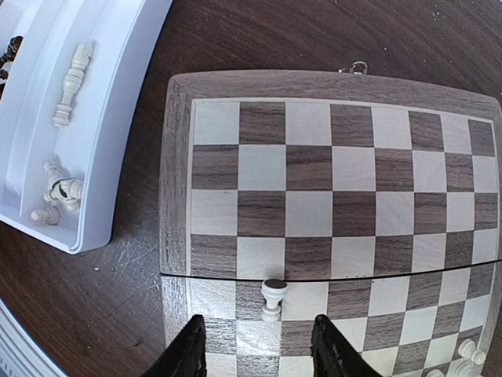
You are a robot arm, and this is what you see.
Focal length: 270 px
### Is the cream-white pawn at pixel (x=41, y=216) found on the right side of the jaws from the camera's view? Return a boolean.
false

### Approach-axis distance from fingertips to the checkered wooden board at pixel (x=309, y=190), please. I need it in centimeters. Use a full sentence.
The forward distance from the fingertips along the gripper's axis to the checkered wooden board at pixel (x=309, y=190) is 9.0cm.

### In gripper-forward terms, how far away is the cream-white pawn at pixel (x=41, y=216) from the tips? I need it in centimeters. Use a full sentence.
Along where the gripper points, the separation between its tips and the cream-white pawn at pixel (x=41, y=216) is 8.8cm.

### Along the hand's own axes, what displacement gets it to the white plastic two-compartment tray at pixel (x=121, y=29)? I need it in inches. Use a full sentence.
In the end effector's frame, the offset from the fingertips to the white plastic two-compartment tray at pixel (x=121, y=29) is 5.2in to the left, 5.7in up and 7.4in forward.

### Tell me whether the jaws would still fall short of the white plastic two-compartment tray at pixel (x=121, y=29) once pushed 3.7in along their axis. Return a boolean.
true

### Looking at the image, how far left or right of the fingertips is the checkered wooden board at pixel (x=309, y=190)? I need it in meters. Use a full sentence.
Taken left-right from the claw, the checkered wooden board at pixel (x=309, y=190) is located 0.033m to the right.

